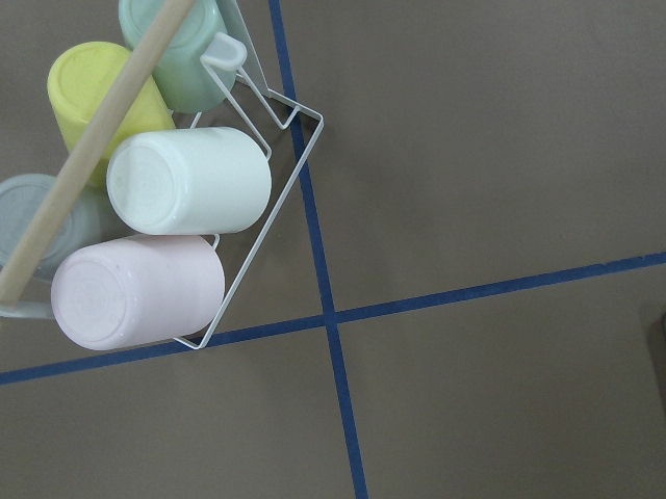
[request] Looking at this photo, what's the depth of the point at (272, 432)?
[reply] 40 centimetres.
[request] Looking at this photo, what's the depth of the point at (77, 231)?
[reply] 28 centimetres.
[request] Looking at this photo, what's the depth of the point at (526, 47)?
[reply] 43 centimetres.
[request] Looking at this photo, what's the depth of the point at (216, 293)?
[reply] 32 centimetres.
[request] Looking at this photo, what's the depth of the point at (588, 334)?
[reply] 40 centimetres.
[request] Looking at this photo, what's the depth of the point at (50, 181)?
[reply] 27 centimetres.
